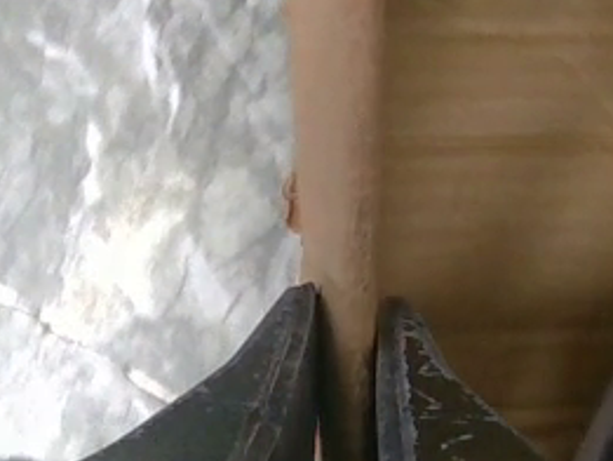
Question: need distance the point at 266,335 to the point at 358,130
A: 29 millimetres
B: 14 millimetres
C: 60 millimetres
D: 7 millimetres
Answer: A

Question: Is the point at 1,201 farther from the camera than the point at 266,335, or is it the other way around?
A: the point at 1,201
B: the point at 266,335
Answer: A

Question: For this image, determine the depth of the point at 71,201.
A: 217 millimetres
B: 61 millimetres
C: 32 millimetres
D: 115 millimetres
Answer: A

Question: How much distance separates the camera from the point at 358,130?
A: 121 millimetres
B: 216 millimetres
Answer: A

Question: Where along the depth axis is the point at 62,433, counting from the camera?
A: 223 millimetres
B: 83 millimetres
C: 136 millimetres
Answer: A

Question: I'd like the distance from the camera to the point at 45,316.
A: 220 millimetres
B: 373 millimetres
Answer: A

